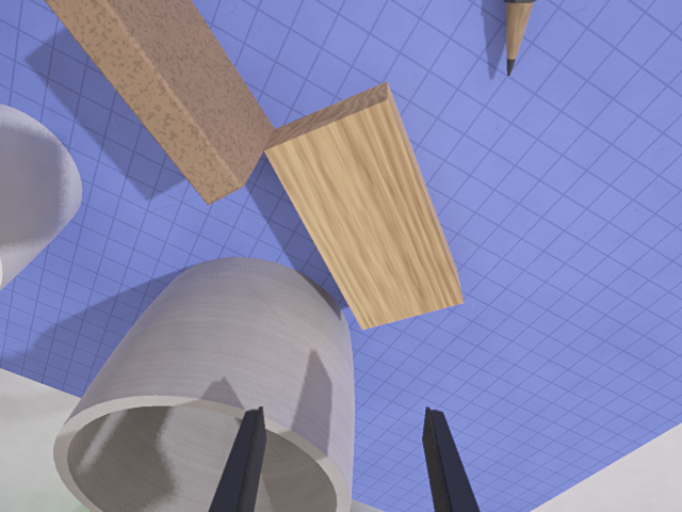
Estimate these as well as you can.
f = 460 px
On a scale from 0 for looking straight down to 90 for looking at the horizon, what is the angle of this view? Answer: Around 35°.
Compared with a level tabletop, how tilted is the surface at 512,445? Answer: Around 0°.
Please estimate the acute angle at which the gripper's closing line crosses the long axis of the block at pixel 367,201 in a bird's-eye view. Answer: Around 66°.
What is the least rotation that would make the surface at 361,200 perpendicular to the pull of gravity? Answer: Around 0°.
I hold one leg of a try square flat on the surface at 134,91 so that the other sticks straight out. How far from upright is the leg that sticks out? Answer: Around 0°.
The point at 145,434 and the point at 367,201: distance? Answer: Around 141 millimeters.
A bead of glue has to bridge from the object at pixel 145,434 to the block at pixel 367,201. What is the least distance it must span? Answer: Around 10 millimeters.
